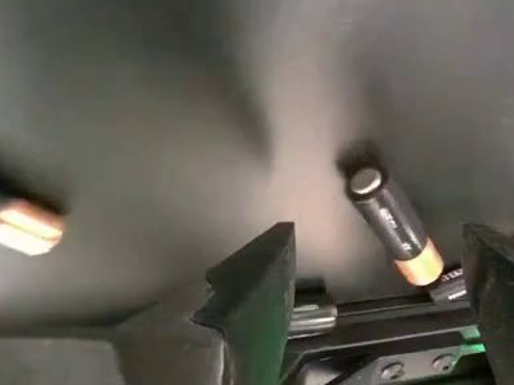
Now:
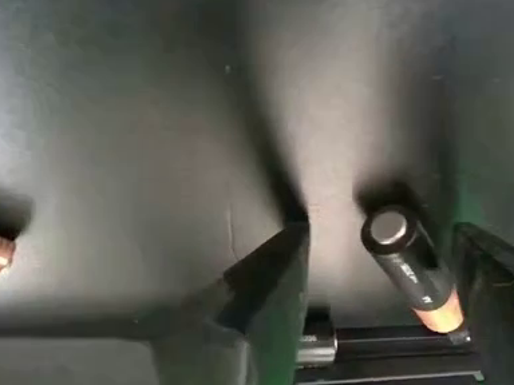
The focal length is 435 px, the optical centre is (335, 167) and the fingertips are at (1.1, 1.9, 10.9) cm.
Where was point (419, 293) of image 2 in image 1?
[398, 239]
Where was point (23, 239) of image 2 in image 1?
[67, 217]
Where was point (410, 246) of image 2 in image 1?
[385, 193]
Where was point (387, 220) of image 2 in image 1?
[363, 175]
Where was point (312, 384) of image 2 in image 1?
[317, 350]
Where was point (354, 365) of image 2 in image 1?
[353, 330]
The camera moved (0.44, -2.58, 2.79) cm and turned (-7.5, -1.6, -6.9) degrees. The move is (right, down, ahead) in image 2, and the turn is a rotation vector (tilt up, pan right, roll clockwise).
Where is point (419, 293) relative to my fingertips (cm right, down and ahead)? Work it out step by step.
Same point in image 1: (398, 239)
Lens distortion: small
With the camera's turn undone = (398, 239) rotated by (7.5, 1.6, 6.9) degrees = (404, 189)
Parallax in y = 189 − 293 = -104 px
Pixels from centre = 189 − 167 = 22 px
Depth = (focal length × move down − pixels from centre × move ahead) / parallax = (435 × (-2.58) − 22 × 2.79) / (-104) = (-1122.3 − 61.38) / (-104) = -1183.68 / (-104) = 11.4 cm
Right of the camera = (x − centre x) × depth / focal length = (419 − 335) × 11.4 / 435 = 2.2 cm
Down from the camera = (y − centre y) × depth / focal length = (293 − 167) × 11.4 / 435 = 3.3 cm
From the fingertips = (right, down, depth) − fingertips = (2.2, 3.3, 11.4) − (1.1, 1.9, 10.9) = (1.1, 1.4, 0.5) cm
Would the fingertips close on that exact spot? maybe
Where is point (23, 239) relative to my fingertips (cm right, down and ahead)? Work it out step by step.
Same point in image 1: (67, 217)
Lens distortion: small
With the camera's turn undone = (67, 217) rotated by (7.5, 1.6, 6.9) degrees = (83, 128)
Parallax in y = 128 − 239 = -111 px
Pixels from centre = 128 − 167 = -39 px
Depth = (focal length × move down − pixels from centre × move ahead) / parallax = (435 × (-2.58) − (-39) × 2.79) / (-111) = (-1122.3 − (-108.81)) / (-111) = -1013.49 / (-111) = 9.1 cm
Right of the camera = (x − centre x) × depth / focal length = (23 − 335) × 9.1 / 435 = -6.5 cm
Down from the camera = (y − centre y) × depth / focal length = (239 − 167) × 9.1 / 435 = 1.5 cm
From the fingertips = (right, down, depth) − fingertips = (-6.5, 1.5, 9.1) − (1.1, 1.9, 10.9) = (-7.6, -0.4, -1.8) cm
Would the fingertips close on that exact spot? no
